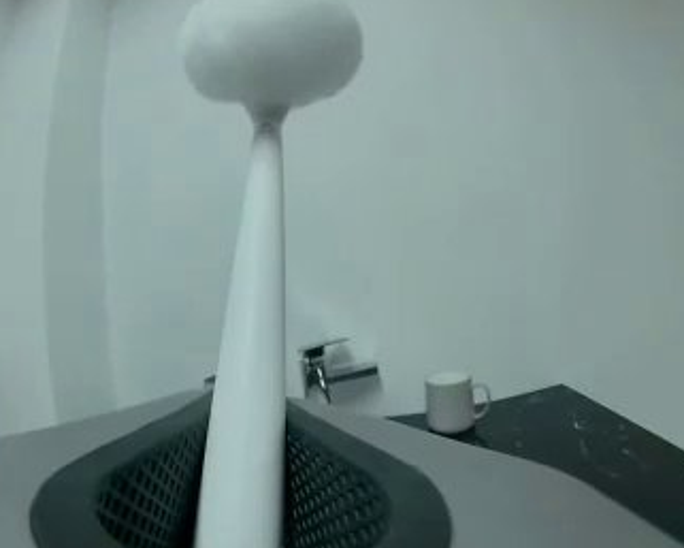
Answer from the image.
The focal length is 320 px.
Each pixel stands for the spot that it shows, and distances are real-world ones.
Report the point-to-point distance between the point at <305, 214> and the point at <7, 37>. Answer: Estimated: 1220 millimetres.
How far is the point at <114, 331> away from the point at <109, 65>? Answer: roughly 845 millimetres
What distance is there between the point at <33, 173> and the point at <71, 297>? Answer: About 339 millimetres, straight-line.
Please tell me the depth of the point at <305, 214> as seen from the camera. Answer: Depth: 727 millimetres.
